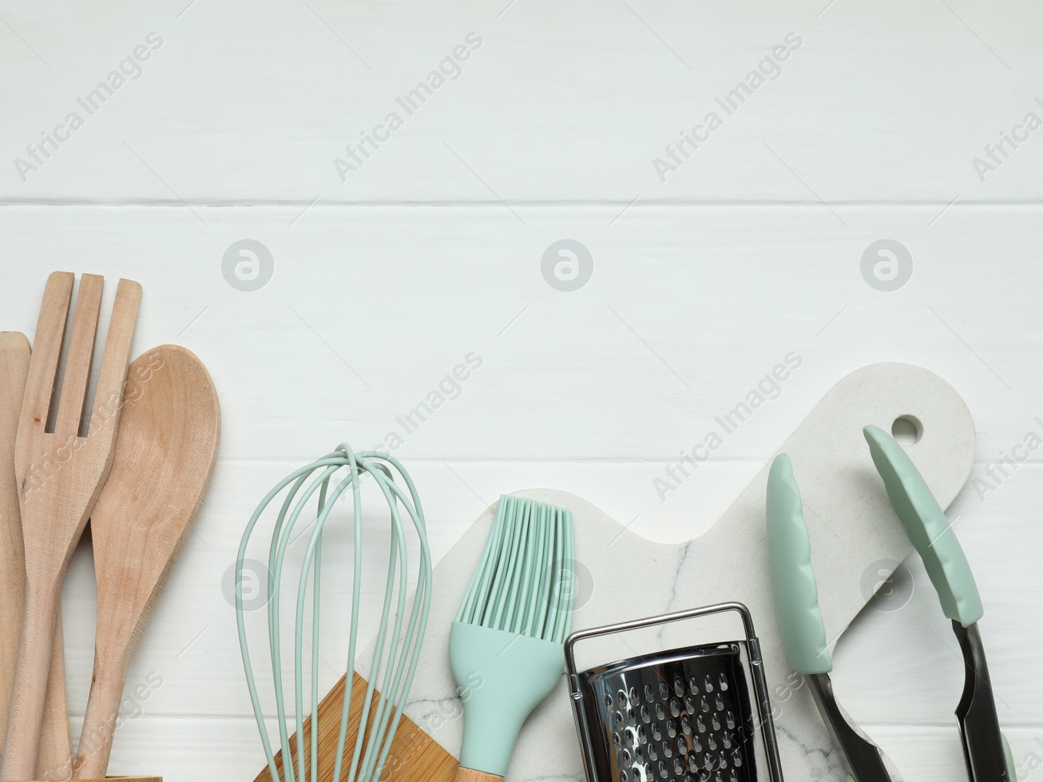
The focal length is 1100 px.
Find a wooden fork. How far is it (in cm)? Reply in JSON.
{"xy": [62, 479], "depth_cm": 28.8}
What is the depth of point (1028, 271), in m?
0.31
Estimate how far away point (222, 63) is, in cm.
32.0
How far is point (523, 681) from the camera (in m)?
0.28
